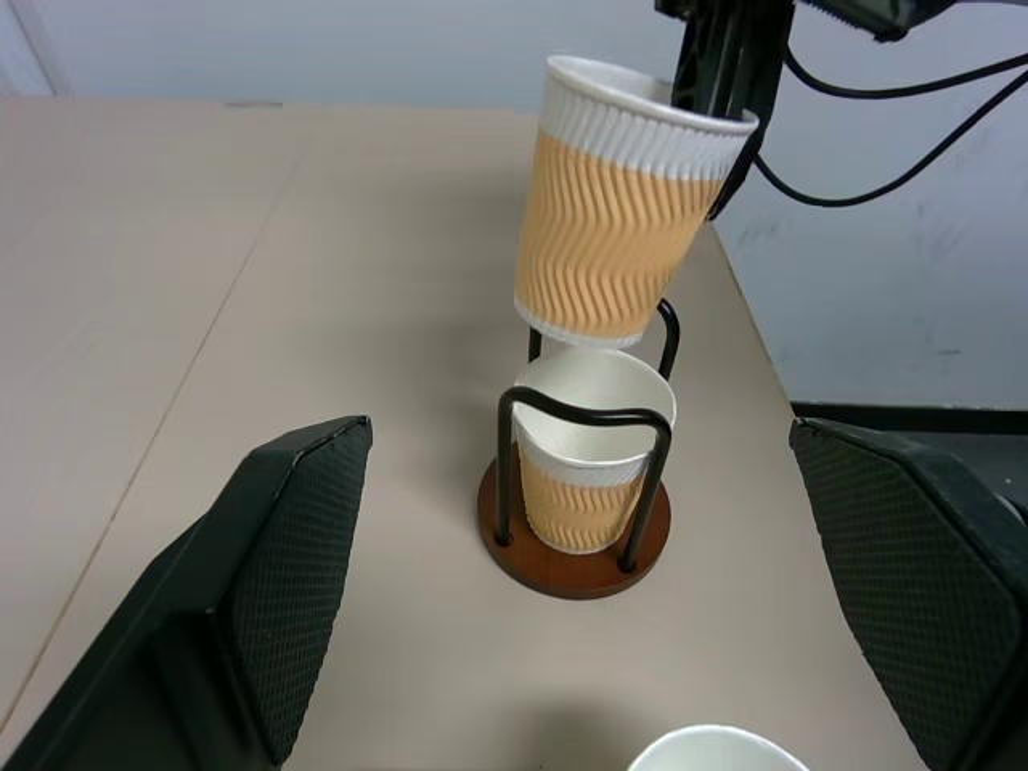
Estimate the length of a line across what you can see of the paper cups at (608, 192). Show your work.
True size ≈ 11.2 cm
Edge pixels: (548, 334), (657, 80)
Size in pixels = √((657 − 548)² + (334 − 80)²) = 276 px
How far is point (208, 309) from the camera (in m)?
0.46
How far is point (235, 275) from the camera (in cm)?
48.6
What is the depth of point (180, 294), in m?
0.47
